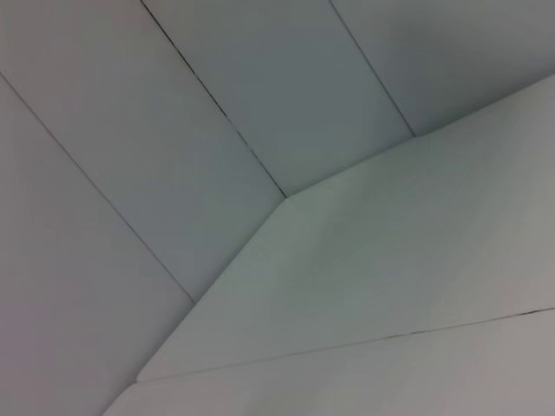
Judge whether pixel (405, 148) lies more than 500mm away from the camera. Yes.
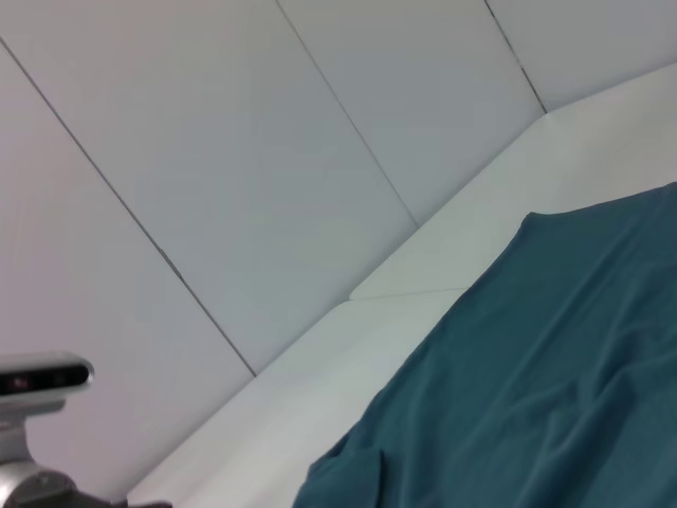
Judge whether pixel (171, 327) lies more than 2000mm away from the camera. No.
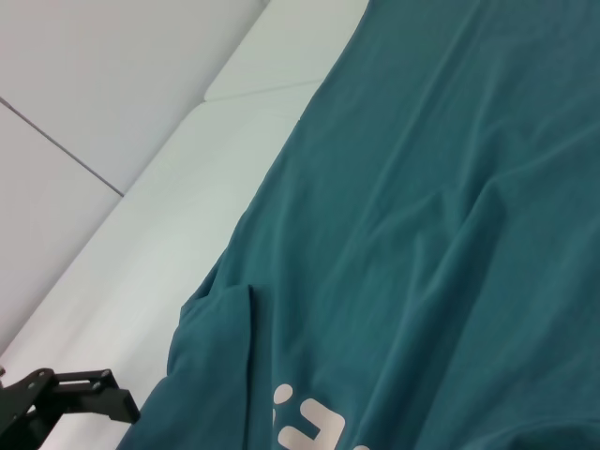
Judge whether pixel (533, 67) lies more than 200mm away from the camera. Yes.
